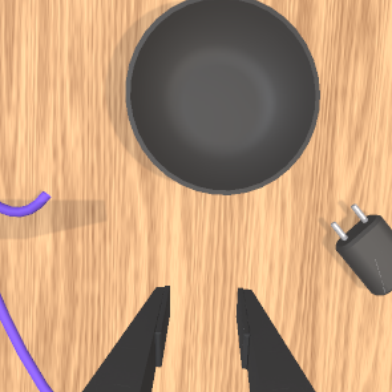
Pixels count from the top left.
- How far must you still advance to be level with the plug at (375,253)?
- About 12.5 cm
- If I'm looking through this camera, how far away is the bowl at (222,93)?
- About 29.3 cm
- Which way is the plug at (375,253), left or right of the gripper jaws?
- Right
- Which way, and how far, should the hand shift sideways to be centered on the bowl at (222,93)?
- 1.1 cm right
